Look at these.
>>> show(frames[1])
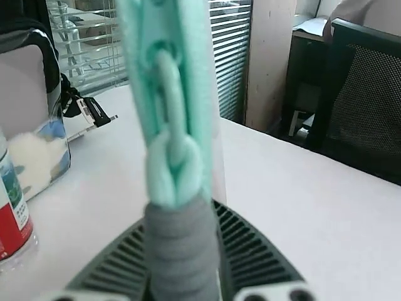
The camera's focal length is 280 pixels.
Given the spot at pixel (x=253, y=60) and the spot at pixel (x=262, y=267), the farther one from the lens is the spot at pixel (x=253, y=60).
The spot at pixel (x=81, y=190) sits 14 inches from the camera.
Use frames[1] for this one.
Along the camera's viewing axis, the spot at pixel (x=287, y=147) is 20 inches out.
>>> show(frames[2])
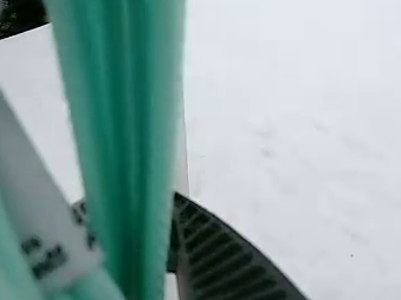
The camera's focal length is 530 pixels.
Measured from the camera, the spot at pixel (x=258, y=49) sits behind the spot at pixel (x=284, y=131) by 3 inches.
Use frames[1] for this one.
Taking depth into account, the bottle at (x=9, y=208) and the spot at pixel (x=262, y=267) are 9 inches apart.
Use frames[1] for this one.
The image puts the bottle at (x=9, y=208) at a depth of 9 inches.
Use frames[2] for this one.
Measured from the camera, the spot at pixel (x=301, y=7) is 19 inches away.
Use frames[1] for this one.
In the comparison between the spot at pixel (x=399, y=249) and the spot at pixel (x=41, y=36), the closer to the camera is the spot at pixel (x=41, y=36).
